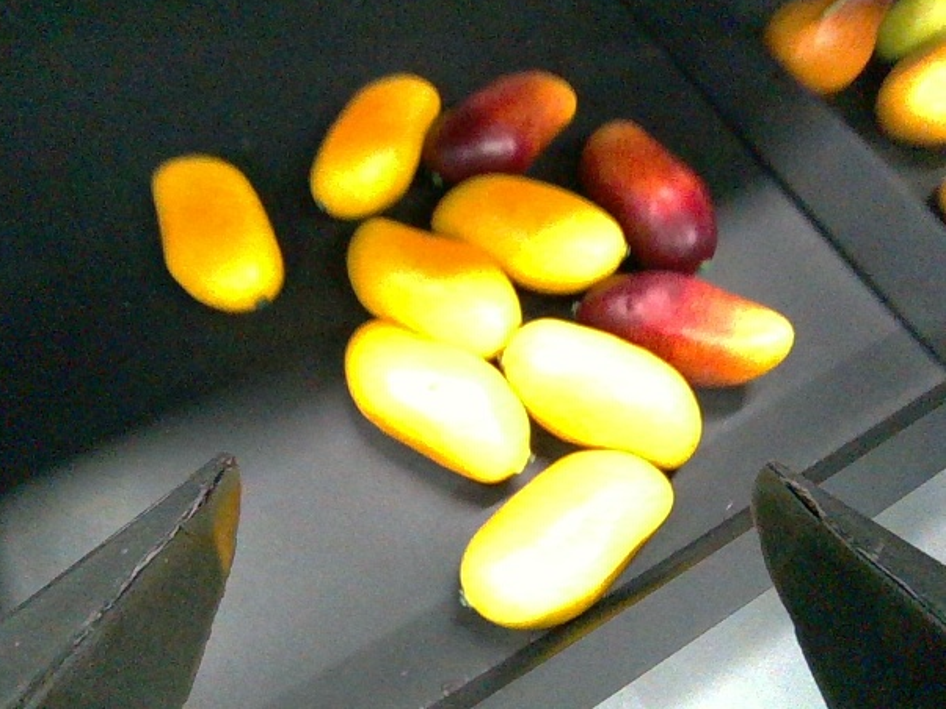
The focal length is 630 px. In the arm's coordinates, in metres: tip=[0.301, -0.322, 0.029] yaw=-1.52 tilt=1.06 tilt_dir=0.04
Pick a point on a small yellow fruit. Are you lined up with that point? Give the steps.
Small yellow fruit: pixel (560, 540)
Going straight down, the gripper lands at: (446, 635)
Offset right in the image ~ 0.053 m
Offset up in the image ~ 0.037 m
Image right, in the arm's axes = (cos(yaw), sin(yaw)) = (cos(-1.52), sin(-1.52)) = (0.051, -0.999)
Image up, in the arm's axes = (-sin(yaw), cos(yaw)) = (0.999, 0.051)
Move = offset right * image right + offset up * image up = 0.053 * (0.051, -0.999) + 0.037 * (0.999, 0.051) = (0.040, -0.051) m
Goal = tip + move = (0.301, -0.322) + (0.040, -0.051) = (0.341, -0.373) m
Distance to move = sqrt(0.040**2 + (-0.051)**2) = 0.065 m
Lined up (within 0.02 m)? 0.065 >= 0.02, so no
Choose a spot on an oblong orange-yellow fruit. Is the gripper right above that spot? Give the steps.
Oblong orange-yellow fruit: pixel (218, 239)
Going straight down, the gripper lands at: (446, 635)
Offset right in the image ~ -0.136 m
Offset up in the image ~ 0.200 m
Image right, in the arm's axes = (cos(yaw), sin(yaw)) = (cos(-1.52), sin(-1.52)) = (0.051, -0.999)
Image up, in the arm's axes = (-sin(yaw), cos(yaw)) = (0.999, 0.051)
Move = offset right * image right + offset up * image up = -0.136 * (0.051, -0.999) + 0.200 * (0.999, 0.051) = (0.193, 0.146) m
Goal = tip + move = (0.301, -0.322) + (0.193, 0.146) = (0.494, -0.176) m
Distance to move = sqrt(0.193**2 + 0.146**2) = 0.242 m
Lined up (within 0.02 m)? 0.242 >= 0.02, so no
